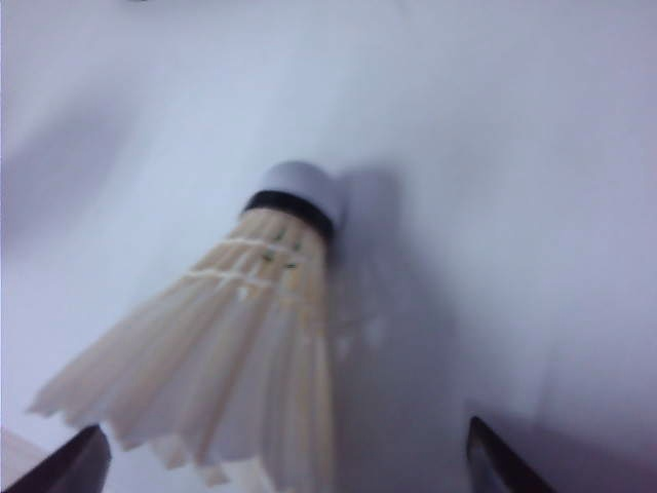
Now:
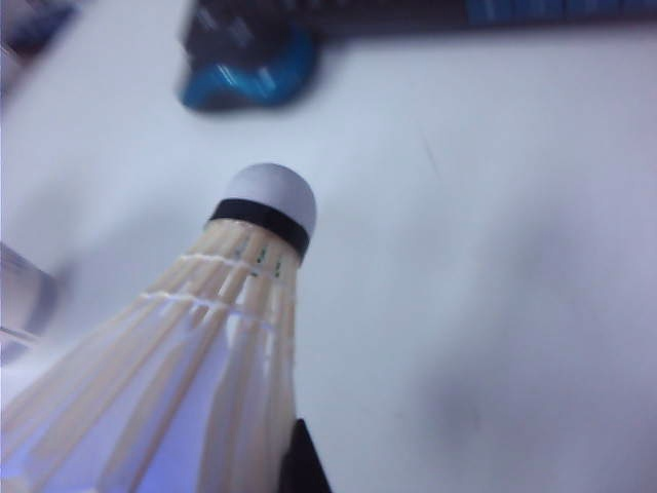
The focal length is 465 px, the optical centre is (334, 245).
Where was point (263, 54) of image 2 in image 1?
out of view
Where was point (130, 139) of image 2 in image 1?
[49, 34]
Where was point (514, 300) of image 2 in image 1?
[502, 170]
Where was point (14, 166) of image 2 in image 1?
out of view
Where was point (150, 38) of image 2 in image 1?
out of view
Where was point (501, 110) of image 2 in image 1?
out of view
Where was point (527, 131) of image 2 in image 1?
out of view
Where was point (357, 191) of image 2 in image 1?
[306, 60]
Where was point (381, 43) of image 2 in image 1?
out of view
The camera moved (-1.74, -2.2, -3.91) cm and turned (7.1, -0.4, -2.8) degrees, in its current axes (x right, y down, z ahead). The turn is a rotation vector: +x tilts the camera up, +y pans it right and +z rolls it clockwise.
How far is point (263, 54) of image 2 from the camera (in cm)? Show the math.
In image 1: out of view, so can't triangulate
Estimated depth ≈ 25.9 cm
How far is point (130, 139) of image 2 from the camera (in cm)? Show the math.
In image 1: (49, 34)
Lens distortion: small
Corrected for the turn = (49, 34) rotated by (-7.1, 0.4, 2.8) degrees = (76, 88)
Disparity in x = 76 − 130 = -54 px
Pixels from centre = 76 − 334 = -258 px
Depth = (focal length × move right − pixels from centre × move ahead) ÷ disparity = (465 × (-1.74) − (-258) × (-3.91)) ÷ (-54) = (-809.1 − 1008.78) ÷ (-54) = -1817.88 ÷ (-54) = 33.7 cm
